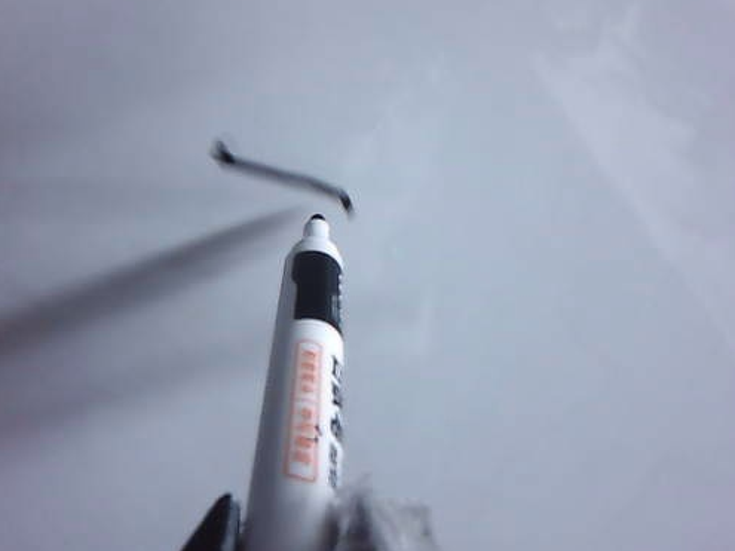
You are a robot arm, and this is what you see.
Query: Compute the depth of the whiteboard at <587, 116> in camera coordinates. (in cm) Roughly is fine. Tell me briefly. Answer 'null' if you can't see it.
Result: Maybe 19cm.
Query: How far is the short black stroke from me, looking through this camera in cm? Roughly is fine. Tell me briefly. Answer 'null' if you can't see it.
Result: Estimated at 20cm.
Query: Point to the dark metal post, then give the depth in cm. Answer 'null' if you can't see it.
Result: null
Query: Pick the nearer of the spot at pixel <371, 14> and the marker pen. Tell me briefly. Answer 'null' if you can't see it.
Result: The marker pen, by the look of it.
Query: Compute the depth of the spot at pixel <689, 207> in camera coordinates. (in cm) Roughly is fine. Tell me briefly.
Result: That's 20cm.
